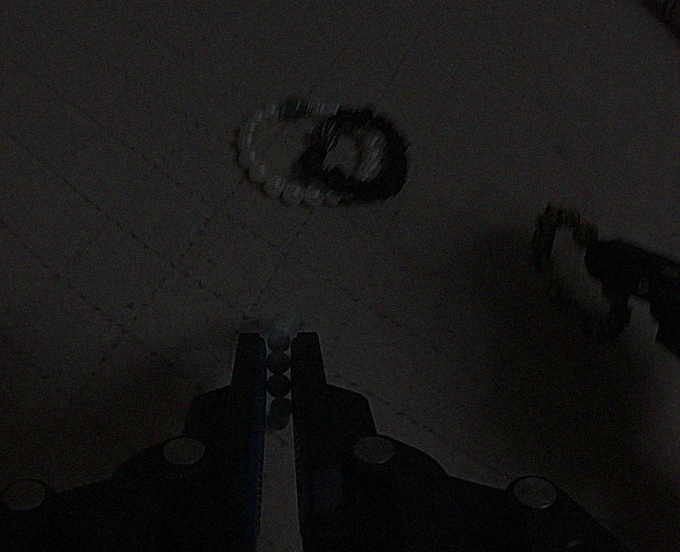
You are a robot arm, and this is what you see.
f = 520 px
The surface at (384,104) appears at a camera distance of 27 cm.
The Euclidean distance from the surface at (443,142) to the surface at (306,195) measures 9 cm.
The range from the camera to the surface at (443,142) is 27 cm.
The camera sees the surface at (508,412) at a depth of 21 cm.
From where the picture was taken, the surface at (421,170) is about 26 cm away.
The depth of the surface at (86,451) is 15 cm.
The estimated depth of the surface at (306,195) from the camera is 23 cm.
